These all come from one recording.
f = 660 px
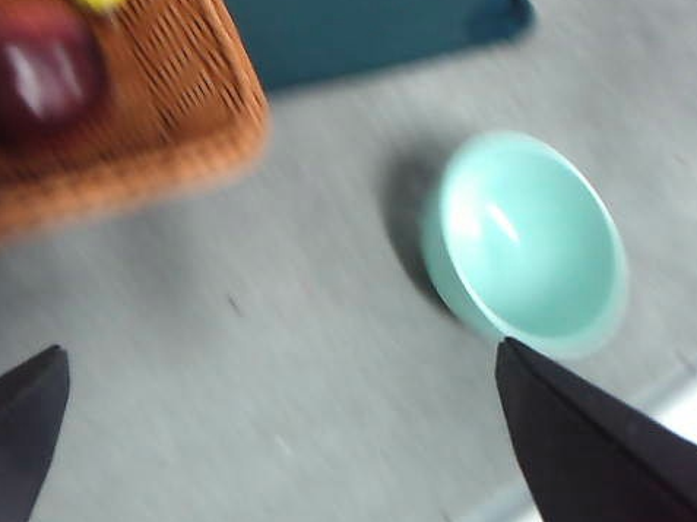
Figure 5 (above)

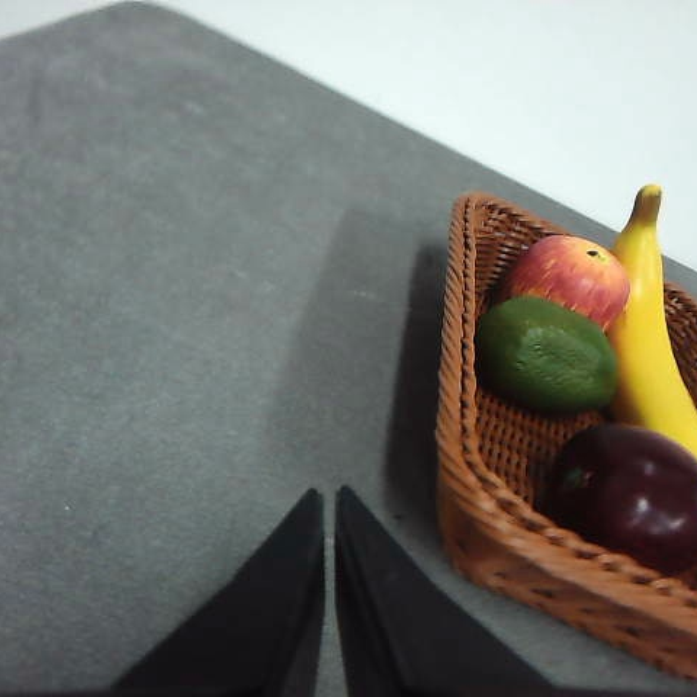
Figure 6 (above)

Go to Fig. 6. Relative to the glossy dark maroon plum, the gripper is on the left.
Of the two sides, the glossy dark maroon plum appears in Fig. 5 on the left.
